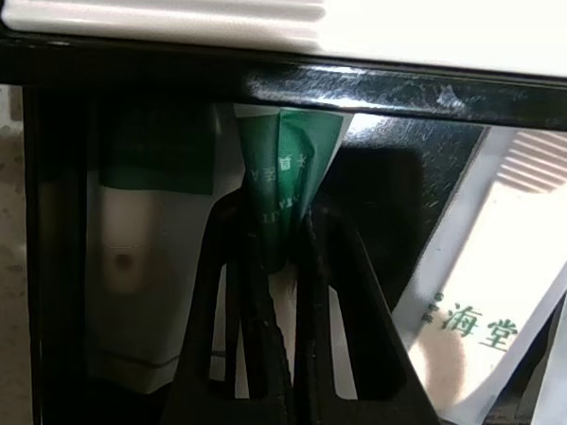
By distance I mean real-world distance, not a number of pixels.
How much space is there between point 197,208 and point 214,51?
0.059m

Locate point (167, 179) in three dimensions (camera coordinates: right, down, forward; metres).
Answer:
(-0.028, -0.008, 0.145)

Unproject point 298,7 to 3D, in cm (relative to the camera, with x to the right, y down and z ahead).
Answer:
(0.2, -3.2, 9.8)

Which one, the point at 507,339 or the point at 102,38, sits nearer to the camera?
the point at 102,38

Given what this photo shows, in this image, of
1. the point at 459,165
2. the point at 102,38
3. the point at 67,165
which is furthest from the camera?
the point at 459,165

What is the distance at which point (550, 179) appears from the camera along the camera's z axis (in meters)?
0.156

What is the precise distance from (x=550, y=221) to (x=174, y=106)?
0.097 metres

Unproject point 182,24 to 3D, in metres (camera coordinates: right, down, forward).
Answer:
(-0.016, -0.029, 0.096)

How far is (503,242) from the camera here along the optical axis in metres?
0.161

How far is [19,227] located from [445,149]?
0.386ft

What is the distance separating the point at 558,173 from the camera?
0.511ft

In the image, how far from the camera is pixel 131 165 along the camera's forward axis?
143 millimetres

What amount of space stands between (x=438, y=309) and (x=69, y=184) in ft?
0.326

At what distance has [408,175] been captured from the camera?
156 mm

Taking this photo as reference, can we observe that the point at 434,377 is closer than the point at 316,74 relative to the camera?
No

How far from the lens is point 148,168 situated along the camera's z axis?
0.144m

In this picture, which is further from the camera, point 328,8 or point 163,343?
point 163,343

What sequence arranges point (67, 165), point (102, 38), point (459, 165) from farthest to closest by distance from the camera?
point (459, 165) → point (67, 165) → point (102, 38)

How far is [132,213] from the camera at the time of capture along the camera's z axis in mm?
148

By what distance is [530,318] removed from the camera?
167 millimetres

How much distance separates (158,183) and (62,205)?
0.076 feet

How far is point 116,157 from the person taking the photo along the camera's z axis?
0.467 feet

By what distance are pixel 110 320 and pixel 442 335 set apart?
3.48 inches
